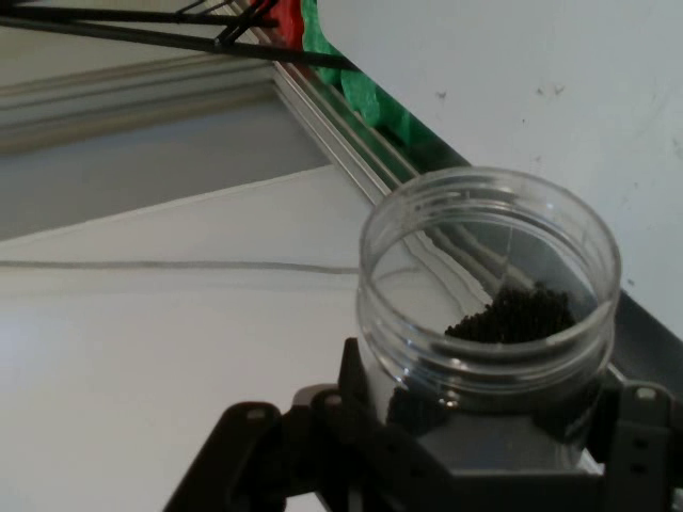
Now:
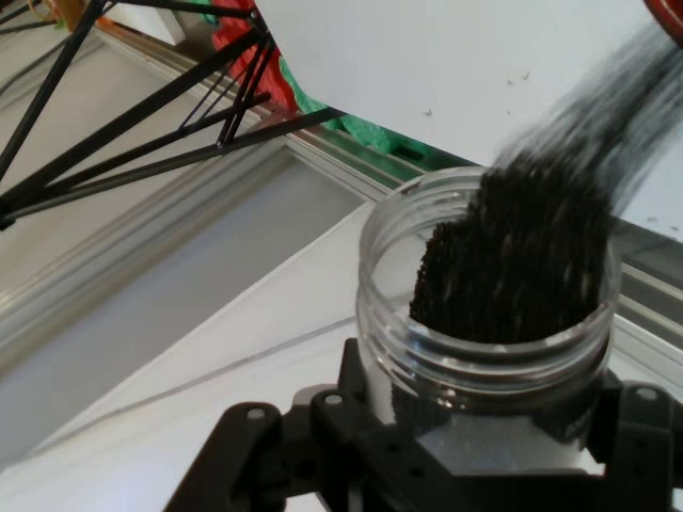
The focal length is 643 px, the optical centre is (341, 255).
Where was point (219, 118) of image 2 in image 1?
[220, 22]
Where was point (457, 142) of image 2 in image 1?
[458, 133]
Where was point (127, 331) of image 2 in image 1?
[42, 189]
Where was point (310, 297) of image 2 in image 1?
[244, 230]
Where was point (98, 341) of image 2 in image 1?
[8, 188]
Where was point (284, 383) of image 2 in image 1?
[188, 300]
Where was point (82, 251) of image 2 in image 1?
[26, 92]
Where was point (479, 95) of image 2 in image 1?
[504, 94]
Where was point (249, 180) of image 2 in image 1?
[223, 97]
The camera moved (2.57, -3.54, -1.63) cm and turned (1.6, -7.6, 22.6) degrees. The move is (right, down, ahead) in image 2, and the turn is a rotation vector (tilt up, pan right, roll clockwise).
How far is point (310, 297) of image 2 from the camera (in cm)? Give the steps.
In image 1: (244, 230)
Lens distortion: small
Without the rotation = (244, 230) rotated by (-1.6, 7.6, -22.6) degrees = (329, 270)
Disparity in y = 270 − 297 = -27 px
Pixels from centre = 270 − 255 = 15 px
Depth = (focal length × move down − pixels from centre × move ahead) ÷ disparity = (643 × (-3.54) − 15 × (-1.63)) ÷ (-27) = (-2276.22 − (-24.45)) ÷ (-27) = -2251.77 ÷ (-27) = 83.4 cm
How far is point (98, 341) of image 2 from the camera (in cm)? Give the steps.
In image 1: (8, 188)
Lens distortion: small
Without the rotation = (8, 188) rotated by (-1.6, 7.6, -22.6) degrees = (111, 318)
Disparity in y = 318 − 341 = -23 px
Pixels from centre = 318 − 255 = 63 px
Depth = (focal length × move down − pixels from centre × move ahead) ÷ disparity = (643 × (-3.54) − 63 × (-1.63)) ÷ (-23) = (-2276.22 − (-102.69)) ÷ (-23) = -2173.53 ÷ (-23) = 94.5 cm
